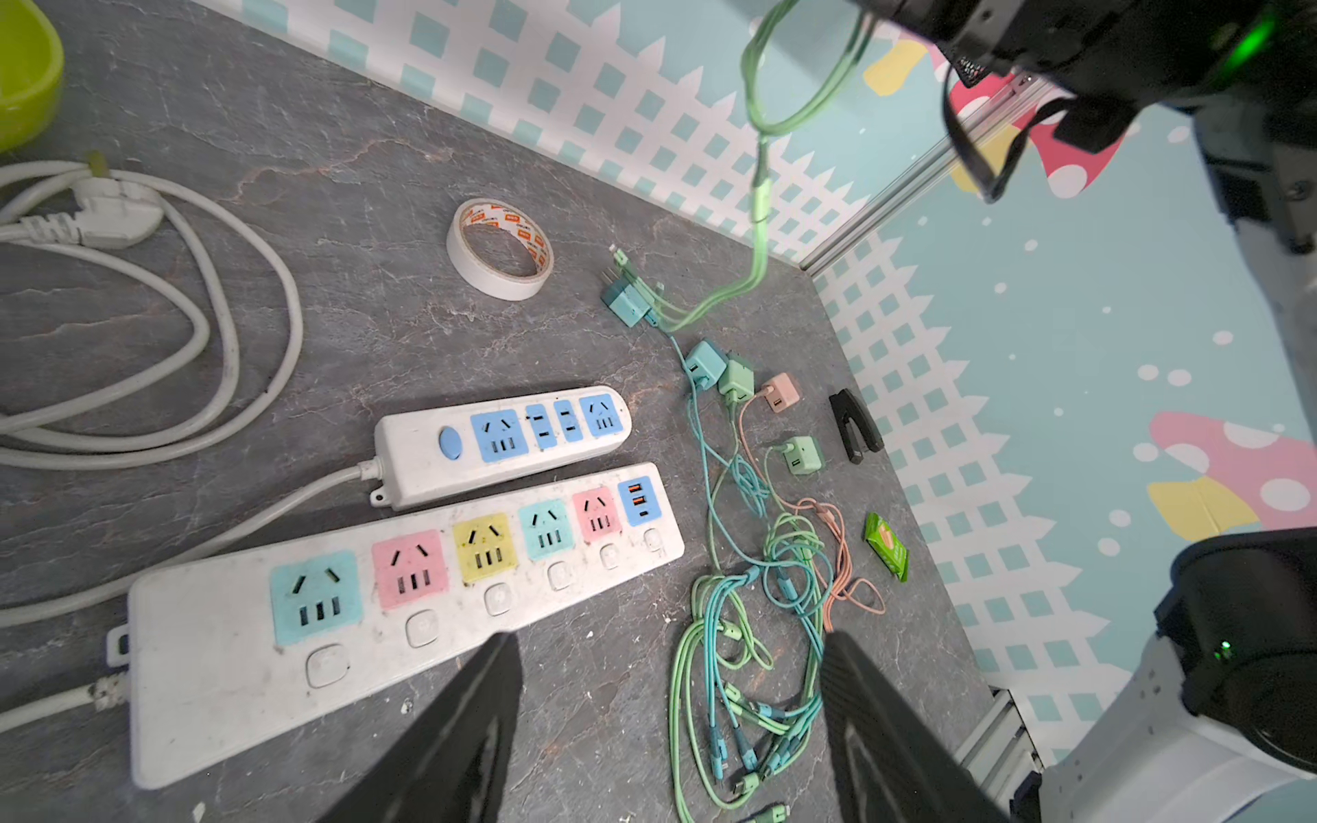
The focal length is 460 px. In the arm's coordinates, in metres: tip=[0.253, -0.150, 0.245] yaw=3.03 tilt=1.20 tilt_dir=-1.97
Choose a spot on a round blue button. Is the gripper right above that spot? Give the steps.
Round blue button: at (450, 441)
Spot straight below the gripper: (404, 721)
Offset right in the image ≈ -0.022 m (measured parallel to the ground, though from here the point appears right of the landing spot)
Offset up in the image ≈ 0.137 m
Image right, in the arm's axes = (cos(yaw), sin(yaw)) = (cos(3.03), sin(3.03)) = (-0.994, 0.111)
Image up, in the arm's axes = (-sin(yaw), cos(yaw)) = (-0.111, -0.994)
Move = offset right × image right + offset up × image up = -0.022 × (-0.994, 0.111) + 0.137 × (-0.111, -0.994) = (0.007, -0.139) m
Target = tip + move = (0.253, -0.150) + (0.007, -0.139) = (0.260, -0.289) m
Distance to move = √(0.007² + (-0.139)²) = 0.139 m
Lined up (within 0.02 m)? 0.139 ≥ 0.02, so no
